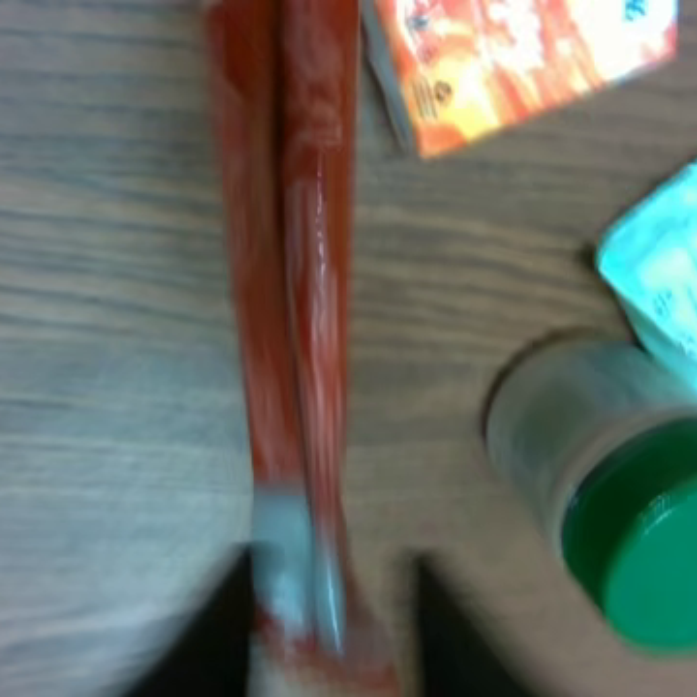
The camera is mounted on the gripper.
Prompt: Suppose you stand behind the camera facing the same way. Which shoulder, right or left, is the green-lidded jar farther from?
Response: left

Prompt: Swinging the camera left or right would put the green-lidded jar farther from the centre of view. Which is it?
Response: left

Prompt: Were the photo reflected across its horizontal midline, where would the orange box at <483, 60> end up, right or left?
Response: right

